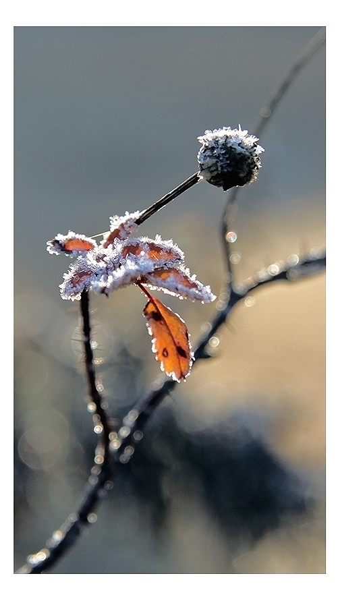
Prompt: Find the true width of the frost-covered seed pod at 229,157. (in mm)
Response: 14 mm

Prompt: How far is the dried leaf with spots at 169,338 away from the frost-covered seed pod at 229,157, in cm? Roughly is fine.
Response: 5 cm

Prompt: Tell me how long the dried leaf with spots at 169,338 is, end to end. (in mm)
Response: 26 mm

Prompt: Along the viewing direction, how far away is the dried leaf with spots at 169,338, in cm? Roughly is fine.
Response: 24 cm

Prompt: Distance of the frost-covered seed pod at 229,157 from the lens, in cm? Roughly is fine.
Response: 21 cm

